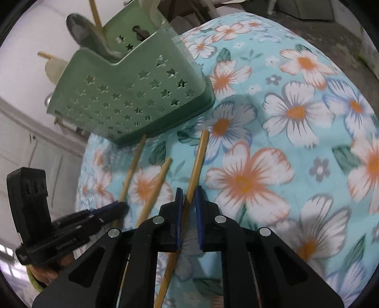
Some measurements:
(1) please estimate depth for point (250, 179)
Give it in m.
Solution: 0.101 m
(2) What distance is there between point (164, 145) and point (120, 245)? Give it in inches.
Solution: 4.6 in
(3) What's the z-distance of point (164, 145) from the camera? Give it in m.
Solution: 0.163 m
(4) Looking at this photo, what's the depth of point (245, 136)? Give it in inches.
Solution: 4.5 in
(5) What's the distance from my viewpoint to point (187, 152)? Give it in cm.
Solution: 14.3 cm
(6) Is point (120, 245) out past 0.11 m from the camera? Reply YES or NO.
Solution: NO
